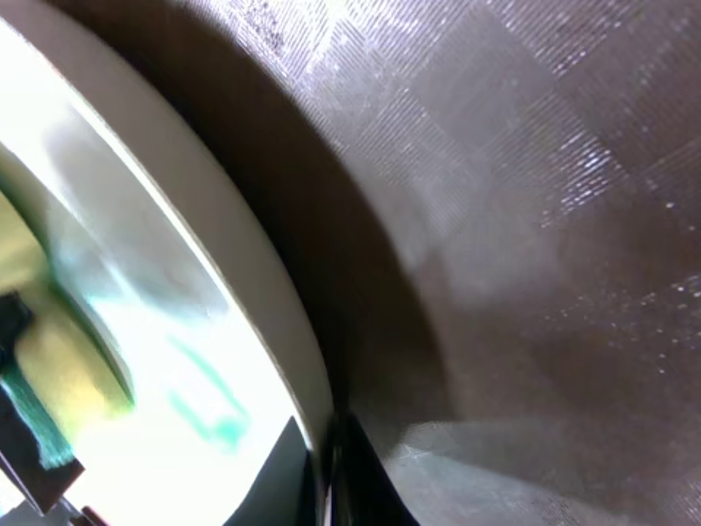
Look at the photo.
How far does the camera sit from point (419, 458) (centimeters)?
9.7 centimeters.

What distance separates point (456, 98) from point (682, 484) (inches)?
2.4 inches.

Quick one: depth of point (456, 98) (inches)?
2.3 inches.

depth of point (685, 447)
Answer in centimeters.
6.4 centimeters.

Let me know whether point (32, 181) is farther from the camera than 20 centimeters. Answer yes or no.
No.

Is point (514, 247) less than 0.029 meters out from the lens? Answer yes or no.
No.

